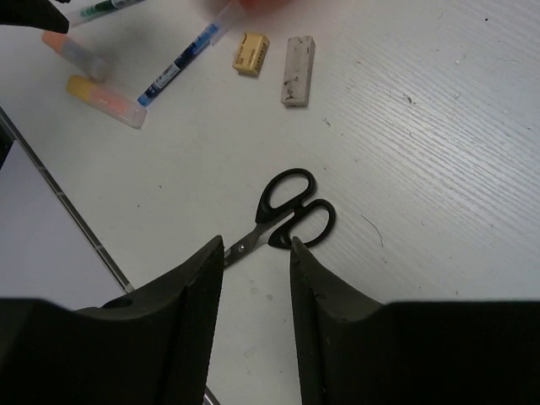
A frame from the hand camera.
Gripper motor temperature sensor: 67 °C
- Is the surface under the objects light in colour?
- Yes, the surface is a light whitish grey.
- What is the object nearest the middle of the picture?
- a pair of scissors
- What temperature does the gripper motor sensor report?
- The gripper motor sensor reports 67 °C.
- Along the viewing direction, how far away is the black-handled scissors @ (283, 215) in inches?
- About 10.6 inches.
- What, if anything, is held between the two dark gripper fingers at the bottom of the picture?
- nothing
